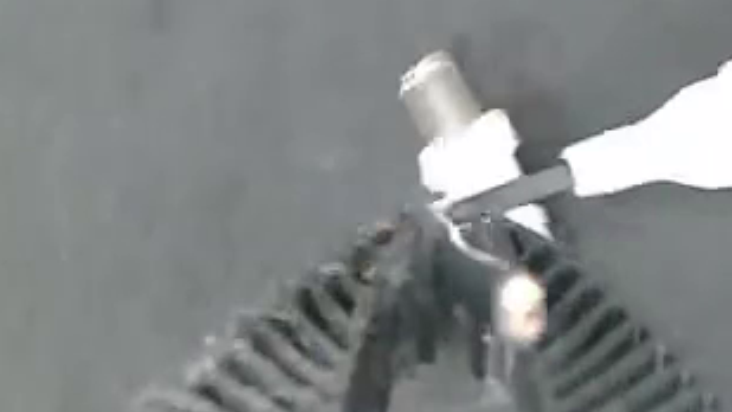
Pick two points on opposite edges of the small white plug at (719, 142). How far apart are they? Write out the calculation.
Actual span ≈ 2.1 cm
Endpoints: (712, 76), (725, 189)
Apparent span = √((725 − 712)² + (189 − 76)²) = 114 px
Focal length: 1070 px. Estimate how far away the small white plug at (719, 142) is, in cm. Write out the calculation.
Depth = focal length × actual span ÷ apparent span = 1070 × 2.1 ÷ 114 = 19.7 cm
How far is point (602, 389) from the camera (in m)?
0.098
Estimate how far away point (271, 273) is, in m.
0.209
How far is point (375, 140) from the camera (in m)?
0.206
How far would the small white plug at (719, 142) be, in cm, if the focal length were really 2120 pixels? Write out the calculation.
Depth = focal length × actual span ÷ apparent span = 2120 × 2.1 ÷ 114 = 39.1 cm
